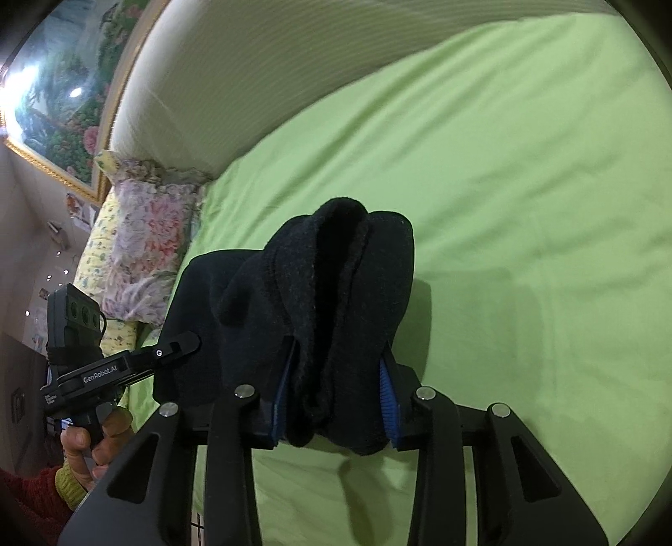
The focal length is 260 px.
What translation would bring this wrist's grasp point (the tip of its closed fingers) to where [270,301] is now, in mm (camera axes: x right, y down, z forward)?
(-38, -22, 18)

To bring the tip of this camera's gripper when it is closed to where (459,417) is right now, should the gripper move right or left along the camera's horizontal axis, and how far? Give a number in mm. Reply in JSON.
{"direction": "right", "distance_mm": 41}

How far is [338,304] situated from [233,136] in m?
0.498

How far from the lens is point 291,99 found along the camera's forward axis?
36.5 cm

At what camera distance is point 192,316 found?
0.702ft

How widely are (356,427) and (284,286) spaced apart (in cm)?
8.0

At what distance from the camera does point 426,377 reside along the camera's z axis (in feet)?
0.523

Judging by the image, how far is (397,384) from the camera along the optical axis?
3.35 inches

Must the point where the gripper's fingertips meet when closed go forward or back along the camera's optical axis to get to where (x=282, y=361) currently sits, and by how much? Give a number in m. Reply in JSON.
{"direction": "back", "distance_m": 0.030}

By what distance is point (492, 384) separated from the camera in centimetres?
13.0

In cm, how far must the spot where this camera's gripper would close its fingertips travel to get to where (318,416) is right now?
3.8

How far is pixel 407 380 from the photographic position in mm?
88

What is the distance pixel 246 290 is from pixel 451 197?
0.591 feet

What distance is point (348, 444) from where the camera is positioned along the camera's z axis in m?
0.103

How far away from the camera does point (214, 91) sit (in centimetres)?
34.0

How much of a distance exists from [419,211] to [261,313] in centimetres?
15.8

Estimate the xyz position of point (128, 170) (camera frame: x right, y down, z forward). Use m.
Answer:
(-0.553, -0.288, 0.481)

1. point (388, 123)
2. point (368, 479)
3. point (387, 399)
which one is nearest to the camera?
point (387, 399)

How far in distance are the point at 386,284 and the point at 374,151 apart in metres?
0.215

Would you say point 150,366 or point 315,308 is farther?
point 150,366

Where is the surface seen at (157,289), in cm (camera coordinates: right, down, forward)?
(-41.5, 2.9, 50.3)

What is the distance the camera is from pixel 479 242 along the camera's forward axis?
170mm

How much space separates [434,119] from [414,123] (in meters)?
0.025

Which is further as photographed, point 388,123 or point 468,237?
point 388,123

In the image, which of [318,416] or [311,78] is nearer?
[318,416]

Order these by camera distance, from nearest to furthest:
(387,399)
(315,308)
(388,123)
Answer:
1. (387,399)
2. (315,308)
3. (388,123)

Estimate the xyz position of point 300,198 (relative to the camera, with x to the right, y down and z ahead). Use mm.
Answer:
(-43, -106, 330)
